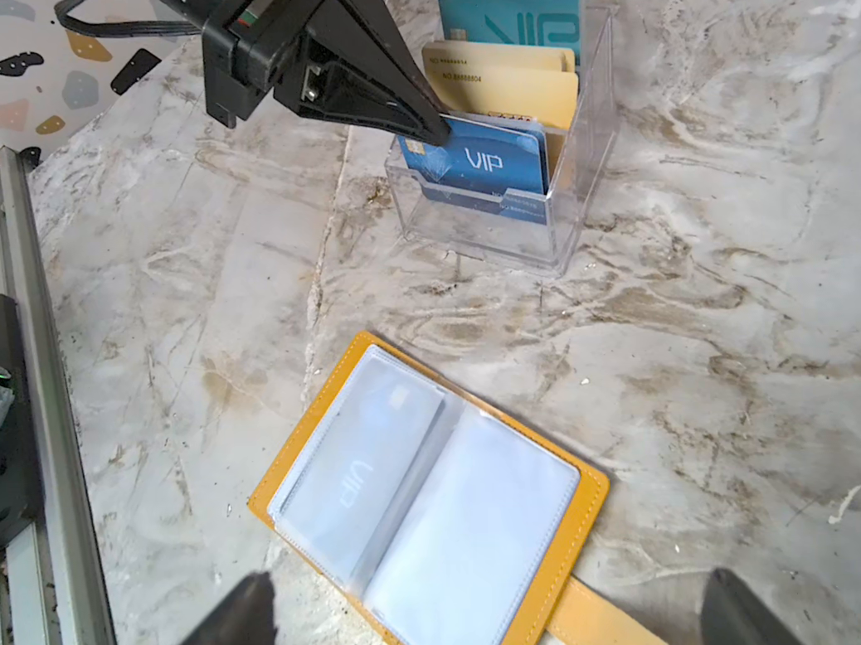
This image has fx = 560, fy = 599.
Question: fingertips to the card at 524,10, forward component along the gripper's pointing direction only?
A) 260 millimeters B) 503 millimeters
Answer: A)

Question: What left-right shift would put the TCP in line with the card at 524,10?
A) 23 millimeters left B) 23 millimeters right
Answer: B)

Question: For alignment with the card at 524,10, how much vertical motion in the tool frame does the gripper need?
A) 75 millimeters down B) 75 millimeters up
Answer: B)

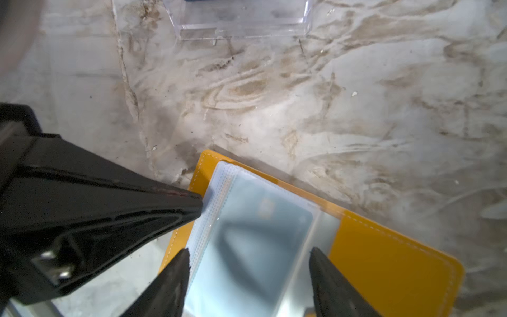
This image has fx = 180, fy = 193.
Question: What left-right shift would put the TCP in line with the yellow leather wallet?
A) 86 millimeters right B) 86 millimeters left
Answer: A)

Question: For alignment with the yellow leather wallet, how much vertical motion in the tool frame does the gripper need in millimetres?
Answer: 10 millimeters down

